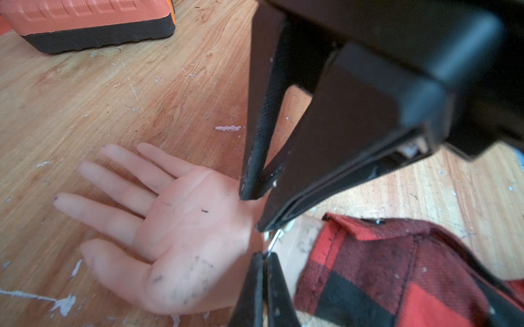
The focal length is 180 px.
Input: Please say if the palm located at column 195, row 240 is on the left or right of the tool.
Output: Looks like left.
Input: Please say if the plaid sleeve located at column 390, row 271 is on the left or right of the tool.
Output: Looks like right.
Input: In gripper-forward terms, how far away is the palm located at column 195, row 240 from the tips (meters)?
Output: Approx. 0.015 meters.
